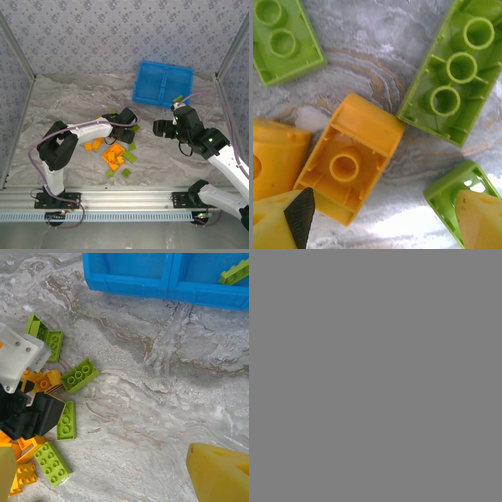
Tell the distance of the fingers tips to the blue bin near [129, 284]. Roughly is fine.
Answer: About 32 cm
